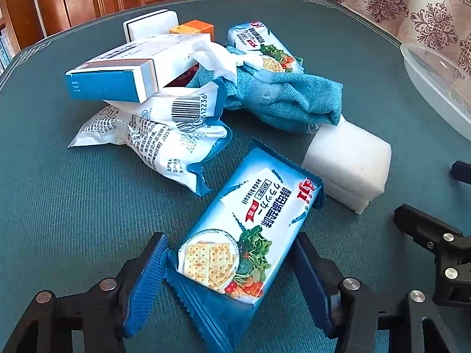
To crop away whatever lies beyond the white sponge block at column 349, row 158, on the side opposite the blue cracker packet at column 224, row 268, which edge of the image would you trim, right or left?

right

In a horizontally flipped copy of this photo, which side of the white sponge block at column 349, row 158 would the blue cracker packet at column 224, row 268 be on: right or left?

right

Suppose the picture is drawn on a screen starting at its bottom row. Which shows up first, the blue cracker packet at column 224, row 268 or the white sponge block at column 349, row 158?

the blue cracker packet

